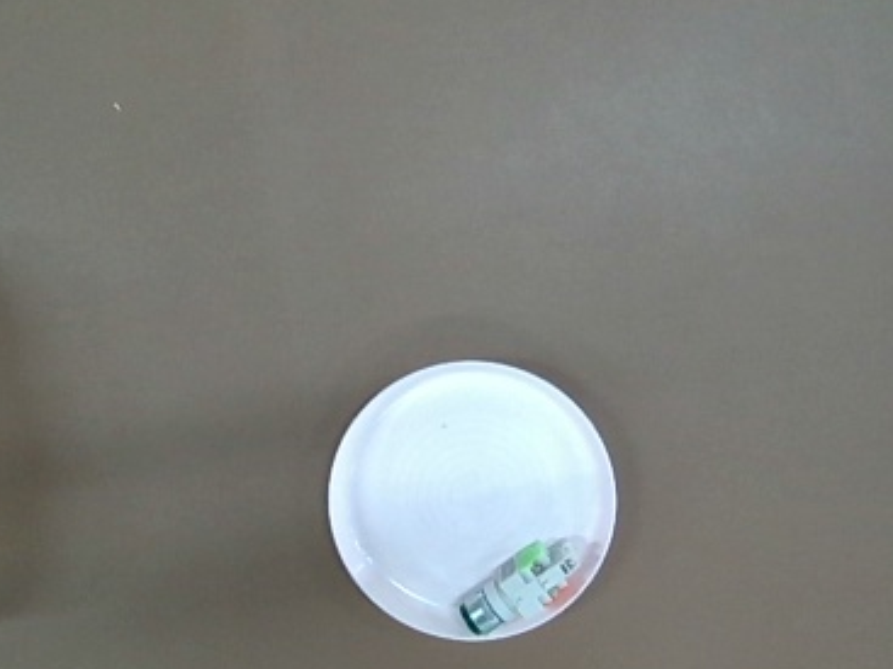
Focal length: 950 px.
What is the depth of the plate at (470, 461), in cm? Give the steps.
True size ≈ 18.4 cm
Edge pixels: (329, 501), (614, 501)
Apparent size = 614 − 329 = 285 px
Depth = focal length × true size ÷ apparent size = 950 × 18.4 ÷ 285 = 61.3 cm
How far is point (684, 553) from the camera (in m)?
0.62
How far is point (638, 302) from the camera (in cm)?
60.4
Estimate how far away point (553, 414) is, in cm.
60.9
